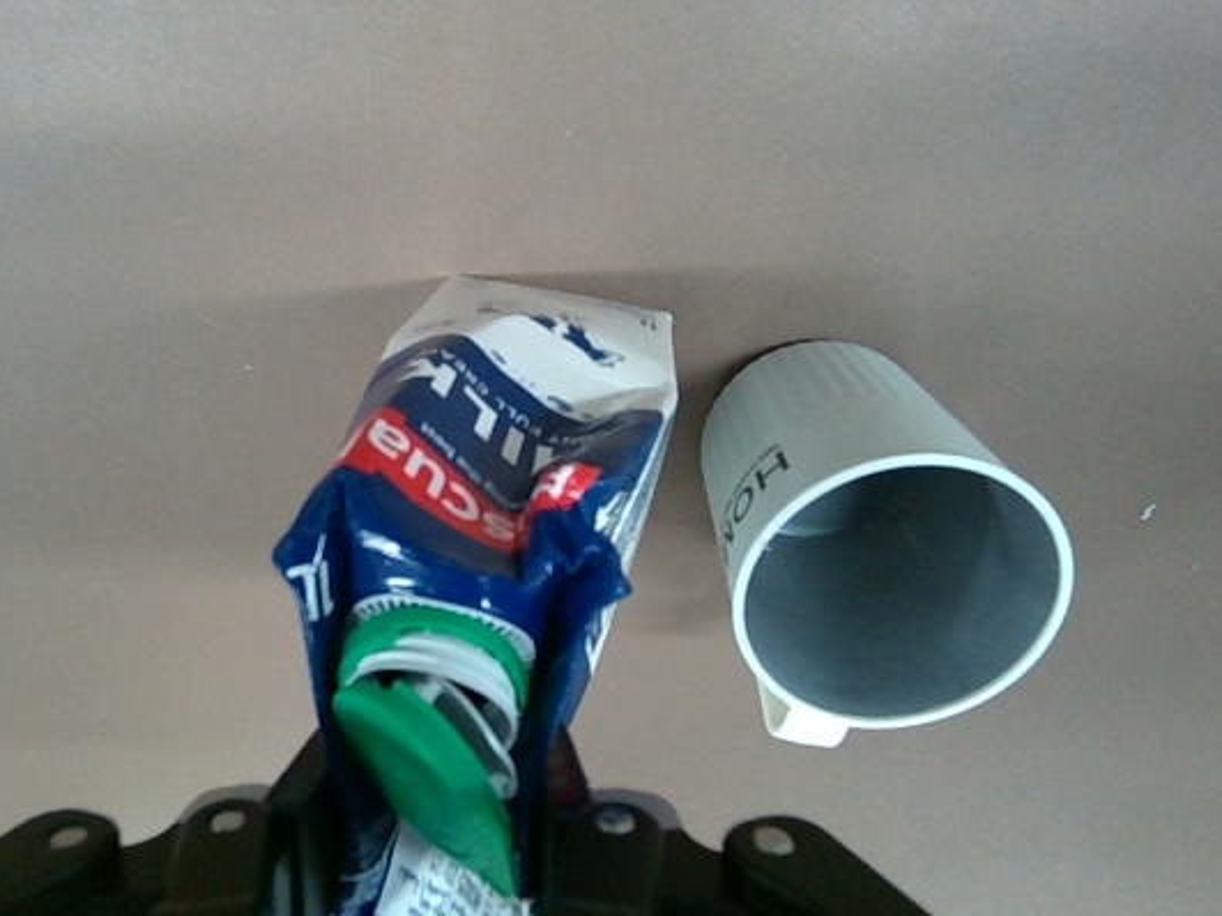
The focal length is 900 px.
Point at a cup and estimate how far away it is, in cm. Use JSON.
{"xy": [898, 569], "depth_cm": 29.1}
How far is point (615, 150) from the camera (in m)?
0.272
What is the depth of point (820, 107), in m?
0.262
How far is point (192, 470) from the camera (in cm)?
33.3
